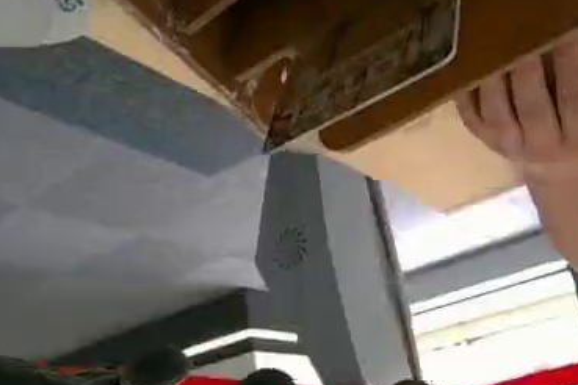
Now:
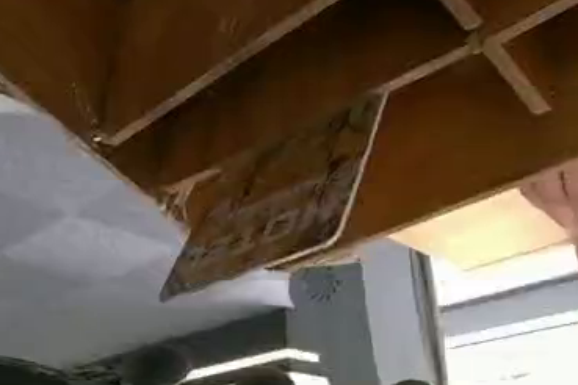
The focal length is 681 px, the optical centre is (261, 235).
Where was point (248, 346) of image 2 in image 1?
[212, 329]
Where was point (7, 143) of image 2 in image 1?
out of view
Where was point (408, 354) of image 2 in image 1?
[376, 315]
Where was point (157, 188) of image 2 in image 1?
[230, 78]
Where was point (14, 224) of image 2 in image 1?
out of view
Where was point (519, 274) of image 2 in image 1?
[469, 239]
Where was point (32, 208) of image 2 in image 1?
out of view
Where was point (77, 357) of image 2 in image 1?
[36, 356]
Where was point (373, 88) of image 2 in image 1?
out of view
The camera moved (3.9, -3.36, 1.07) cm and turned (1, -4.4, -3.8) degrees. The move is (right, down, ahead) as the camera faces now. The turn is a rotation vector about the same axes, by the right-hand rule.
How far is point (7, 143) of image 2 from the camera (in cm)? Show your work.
Match in image 1: out of view, so can't triangulate
Estimated depth ≈ 186.6 cm
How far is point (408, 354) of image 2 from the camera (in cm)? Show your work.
Match in image 1: (376, 315)
Lens distortion: small
With the camera's turn undone = (376, 315) rotated by (-1, 4.4, 3.8) degrees = (425, 338)
Parallax in x = 425 − 408 = 17 px
Pixels from centre = 425 − 261 = 164 px
Depth = (focal length × move right − pixels from centre × move ahead) ÷ parallax = (681 × 3.9 − 164 × 1.07) ÷ 17 = (2655.9 − 175.48) ÷ 17 = 2480.42 ÷ 17 = 145.9 cm
